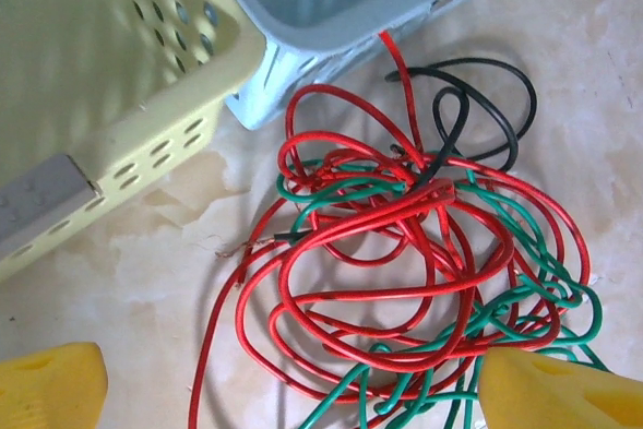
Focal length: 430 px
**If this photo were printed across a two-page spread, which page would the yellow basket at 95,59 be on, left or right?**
left

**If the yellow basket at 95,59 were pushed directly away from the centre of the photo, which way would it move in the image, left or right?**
left

